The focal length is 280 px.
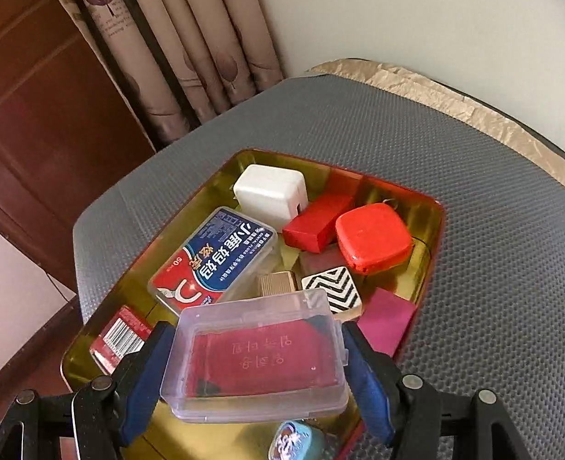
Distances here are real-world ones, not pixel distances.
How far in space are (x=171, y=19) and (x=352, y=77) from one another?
0.44 meters

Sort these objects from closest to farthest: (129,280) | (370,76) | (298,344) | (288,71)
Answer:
(298,344) → (129,280) → (370,76) → (288,71)

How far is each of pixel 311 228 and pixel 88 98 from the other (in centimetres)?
70.7

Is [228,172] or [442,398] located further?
[228,172]

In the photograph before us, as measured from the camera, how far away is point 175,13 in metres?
0.49

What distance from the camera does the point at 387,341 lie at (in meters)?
0.15

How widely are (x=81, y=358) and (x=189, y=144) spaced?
29.5 cm

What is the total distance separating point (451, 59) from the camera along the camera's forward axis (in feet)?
1.08

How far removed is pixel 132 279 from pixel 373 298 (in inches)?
6.62

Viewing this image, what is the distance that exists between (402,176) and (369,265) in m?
0.14

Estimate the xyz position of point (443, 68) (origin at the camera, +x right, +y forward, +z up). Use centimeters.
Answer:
(26.7, 35.4, 26.5)

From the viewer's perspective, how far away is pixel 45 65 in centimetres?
42.6

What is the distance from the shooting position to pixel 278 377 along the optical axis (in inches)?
3.39

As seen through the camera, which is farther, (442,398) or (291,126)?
(291,126)

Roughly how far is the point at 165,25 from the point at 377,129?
537 millimetres

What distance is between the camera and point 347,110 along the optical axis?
35.6cm

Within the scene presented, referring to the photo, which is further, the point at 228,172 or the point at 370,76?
the point at 370,76

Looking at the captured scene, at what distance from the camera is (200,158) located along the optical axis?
1.086 feet

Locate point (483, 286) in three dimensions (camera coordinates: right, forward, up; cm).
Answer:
(16.0, 18.0, -4.0)

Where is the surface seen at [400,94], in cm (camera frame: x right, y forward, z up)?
(18.0, 36.7, 20.4)

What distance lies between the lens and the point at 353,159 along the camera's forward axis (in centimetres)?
28.7

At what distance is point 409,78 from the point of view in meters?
0.39

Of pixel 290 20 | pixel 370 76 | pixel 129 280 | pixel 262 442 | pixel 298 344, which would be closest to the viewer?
pixel 298 344
